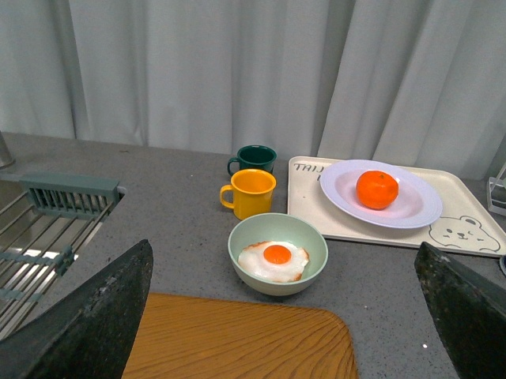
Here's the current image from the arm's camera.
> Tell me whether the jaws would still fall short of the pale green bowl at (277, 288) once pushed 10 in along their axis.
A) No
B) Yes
A
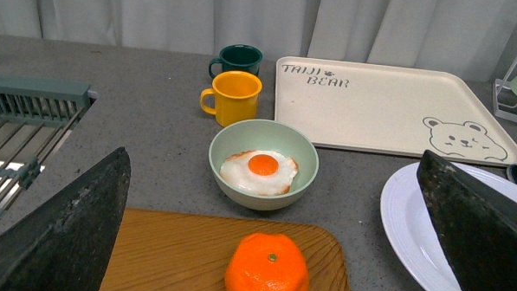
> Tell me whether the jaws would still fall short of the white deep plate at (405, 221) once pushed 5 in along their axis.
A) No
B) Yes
B
